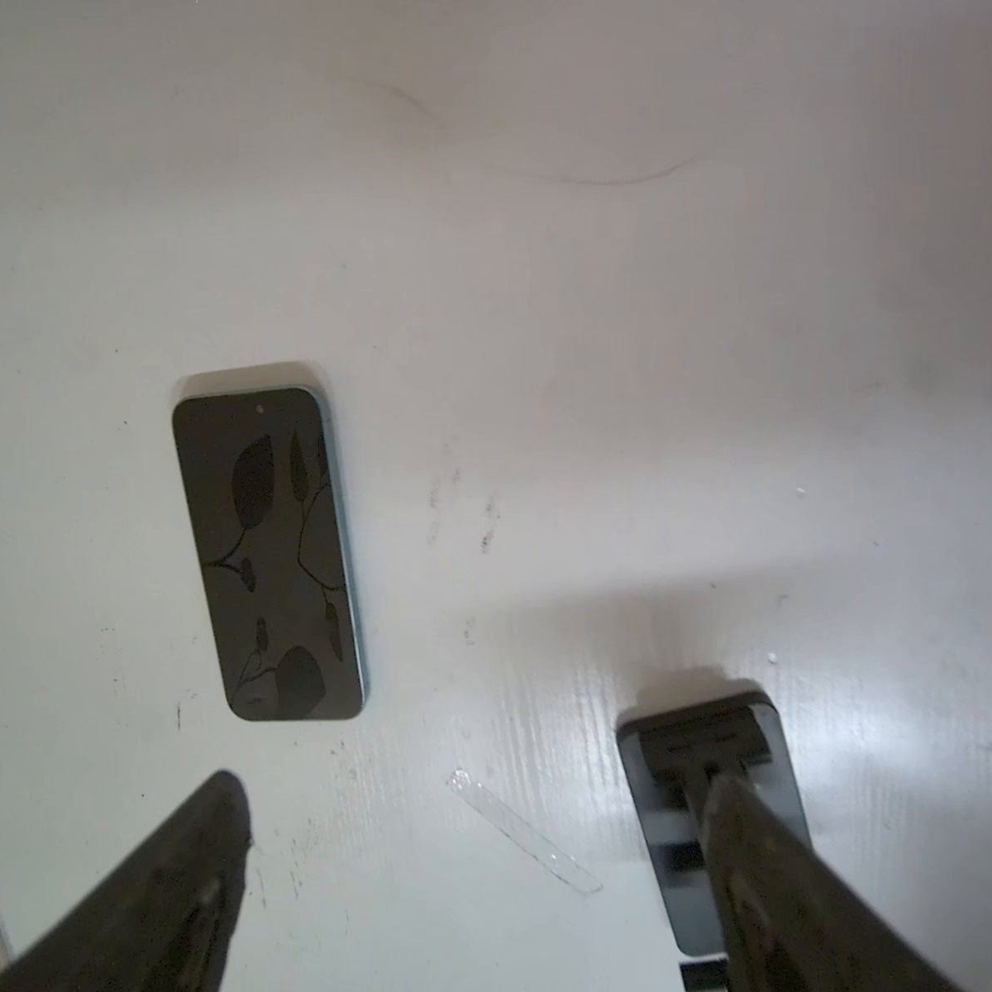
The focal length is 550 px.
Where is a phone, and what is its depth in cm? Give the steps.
Position in the image: (255, 449)
Opposite edges: (244, 392), (305, 718)
Size in pixels = √((305 − 244)² + (718 − 392)²) = 332 px
True size ≈ 14.5 cm
Distance = focal length × true size / size in pixels = 550 × 14.5 / 332 = 24.0 cm
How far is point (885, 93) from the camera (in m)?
0.199
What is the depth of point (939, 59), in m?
0.195
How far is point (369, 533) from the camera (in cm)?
25.3
